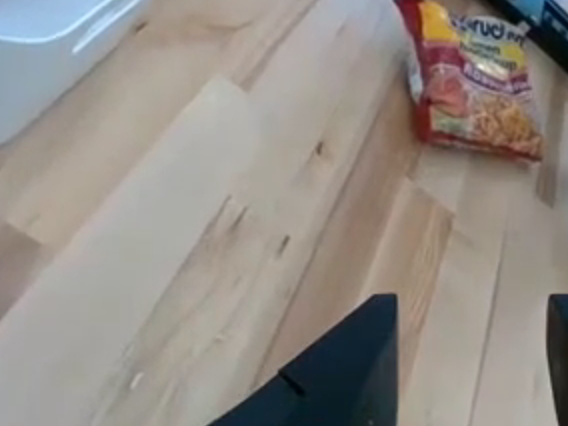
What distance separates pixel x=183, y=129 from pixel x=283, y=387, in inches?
12 inches
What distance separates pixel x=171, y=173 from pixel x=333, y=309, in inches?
4 inches
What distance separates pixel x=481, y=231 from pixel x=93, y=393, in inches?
11 inches
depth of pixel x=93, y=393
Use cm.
27 centimeters
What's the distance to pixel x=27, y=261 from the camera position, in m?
0.28 meters
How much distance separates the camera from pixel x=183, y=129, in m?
0.36 meters
